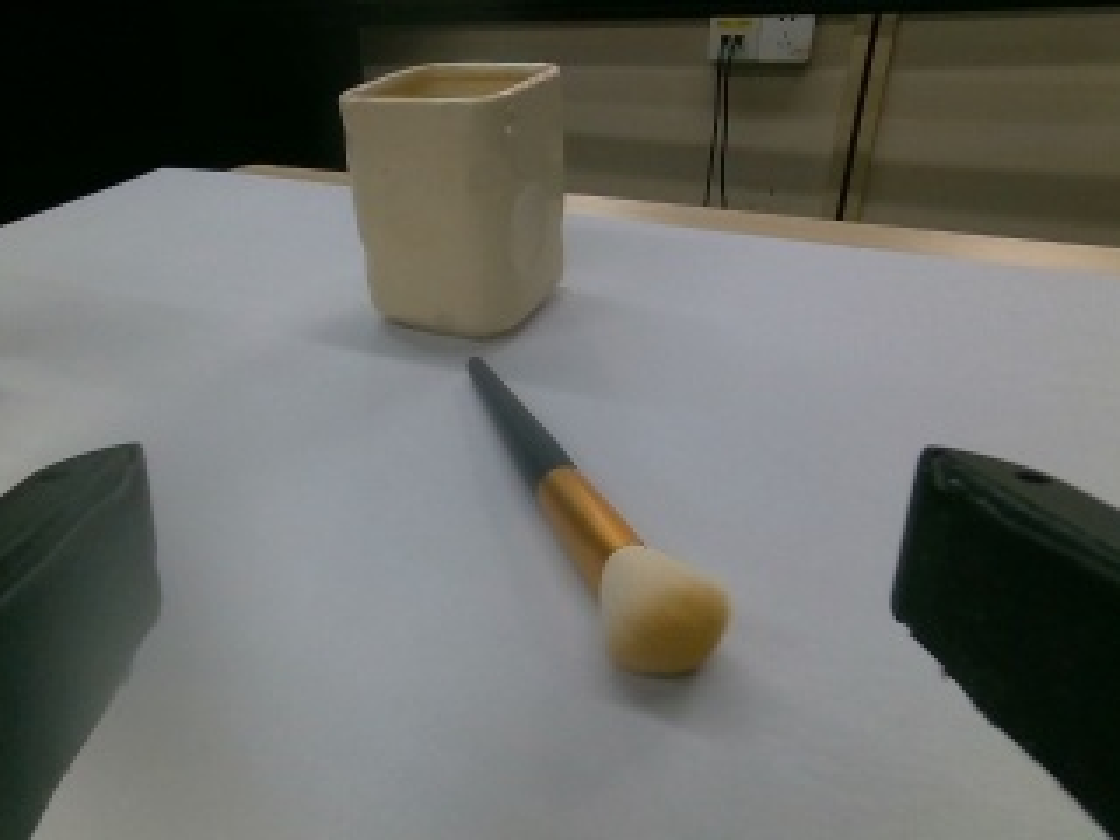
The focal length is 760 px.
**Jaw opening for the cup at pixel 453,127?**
~95 millimetres.

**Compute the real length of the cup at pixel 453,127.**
~134 millimetres.

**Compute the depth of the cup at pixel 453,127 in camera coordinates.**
~300 millimetres.

